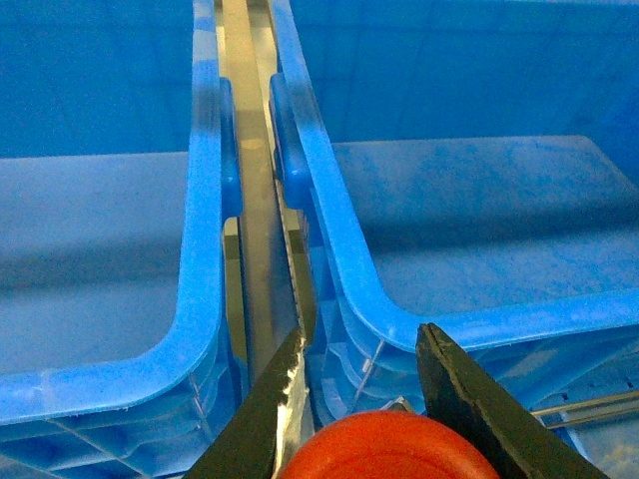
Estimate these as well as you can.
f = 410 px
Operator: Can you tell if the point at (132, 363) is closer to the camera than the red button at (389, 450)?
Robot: no
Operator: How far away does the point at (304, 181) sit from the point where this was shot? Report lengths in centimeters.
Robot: 20.2 cm
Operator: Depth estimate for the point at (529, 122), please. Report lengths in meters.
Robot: 0.486 m
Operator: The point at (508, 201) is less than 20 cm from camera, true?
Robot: no
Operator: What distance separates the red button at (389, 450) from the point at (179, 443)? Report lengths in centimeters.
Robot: 17.5 cm
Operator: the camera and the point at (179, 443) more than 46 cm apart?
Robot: no
